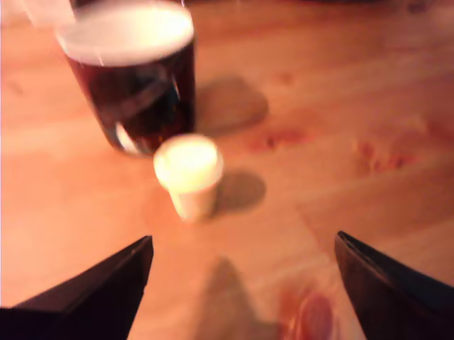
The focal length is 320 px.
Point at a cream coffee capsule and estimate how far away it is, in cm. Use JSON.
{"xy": [188, 173], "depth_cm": 16.0}
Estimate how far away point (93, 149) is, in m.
0.239
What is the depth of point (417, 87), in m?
0.295
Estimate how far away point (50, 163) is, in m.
0.229
